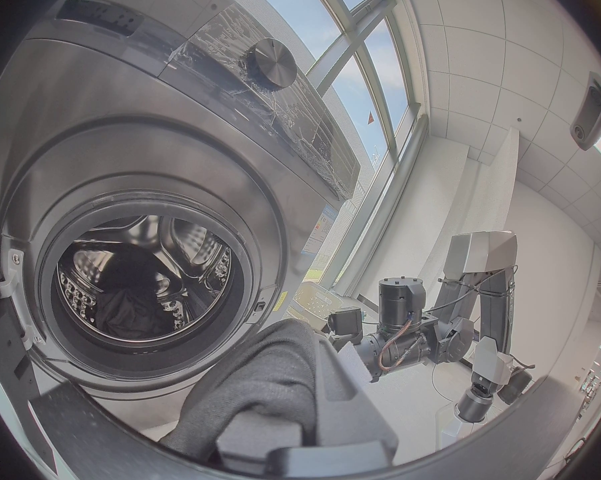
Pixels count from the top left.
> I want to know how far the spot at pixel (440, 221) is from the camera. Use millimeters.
It's about 1795 mm away.
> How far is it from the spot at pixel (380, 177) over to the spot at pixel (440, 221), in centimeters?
97.3 cm
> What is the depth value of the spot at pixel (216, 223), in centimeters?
About 19.1 cm.
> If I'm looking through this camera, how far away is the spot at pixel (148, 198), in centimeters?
I'd say 12.7 cm.
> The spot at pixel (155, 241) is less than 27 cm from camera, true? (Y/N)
N
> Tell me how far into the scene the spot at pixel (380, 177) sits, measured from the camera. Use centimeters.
Close to 181.9 cm.
